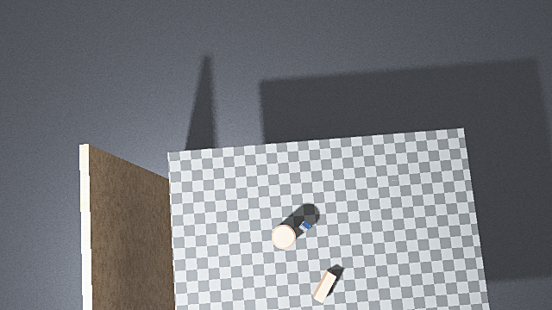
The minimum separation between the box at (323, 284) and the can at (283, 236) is 11 cm.
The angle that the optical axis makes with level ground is 81°.
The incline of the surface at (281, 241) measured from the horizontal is 1°.
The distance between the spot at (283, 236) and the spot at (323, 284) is 17 cm.
